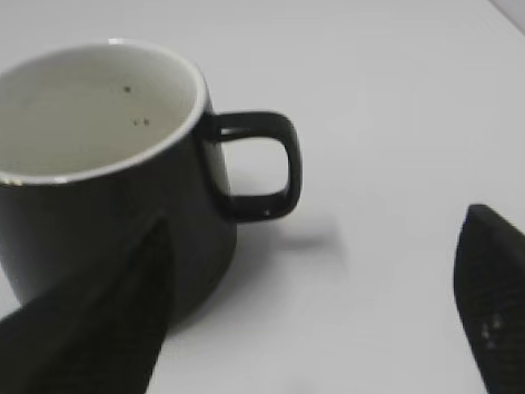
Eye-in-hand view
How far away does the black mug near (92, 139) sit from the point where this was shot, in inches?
9.2
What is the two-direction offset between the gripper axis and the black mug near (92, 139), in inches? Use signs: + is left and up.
(+3.7, -0.9)
